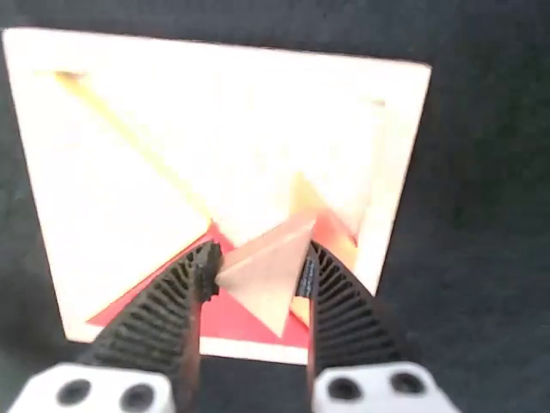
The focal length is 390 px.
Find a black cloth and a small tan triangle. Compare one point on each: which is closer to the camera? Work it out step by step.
Black cloth: at (467, 280), depth ≈ 14.9 cm
Small tan triangle: at (260, 273), depth ≈ 11.8 cm
Comparison: 11.8 < 14.9
Closer to the camera: small tan triangle
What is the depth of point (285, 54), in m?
0.116
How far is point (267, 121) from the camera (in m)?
0.127
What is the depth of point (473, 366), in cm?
16.9
